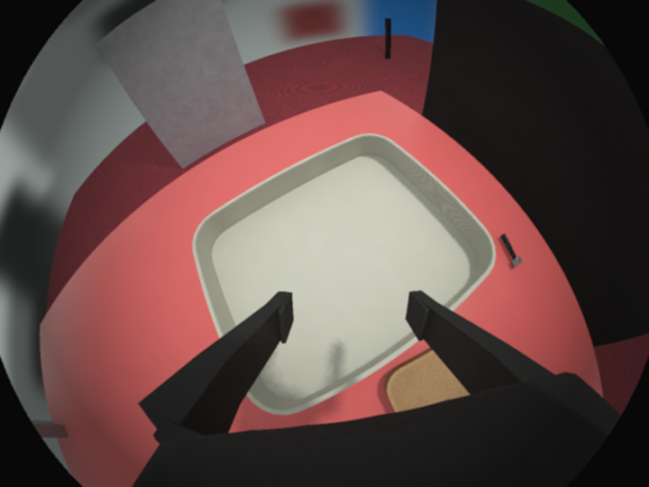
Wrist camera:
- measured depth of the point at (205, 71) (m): 0.960
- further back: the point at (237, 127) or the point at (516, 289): point at (237, 127)
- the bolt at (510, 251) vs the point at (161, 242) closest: bolt at (510, 251)
